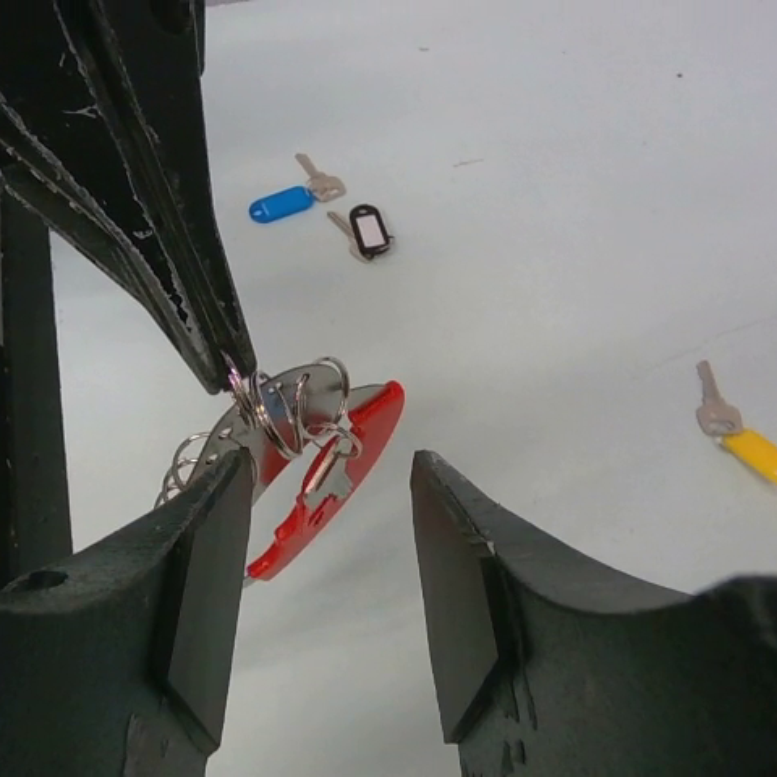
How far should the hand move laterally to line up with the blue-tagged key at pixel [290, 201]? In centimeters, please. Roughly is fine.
3cm to the left

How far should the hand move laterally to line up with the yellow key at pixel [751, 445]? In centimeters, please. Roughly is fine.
24cm to the right

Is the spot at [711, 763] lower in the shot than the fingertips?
yes

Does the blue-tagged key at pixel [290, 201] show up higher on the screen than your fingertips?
yes

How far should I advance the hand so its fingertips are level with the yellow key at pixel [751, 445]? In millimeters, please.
125mm

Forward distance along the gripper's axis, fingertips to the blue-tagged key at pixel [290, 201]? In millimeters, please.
311mm

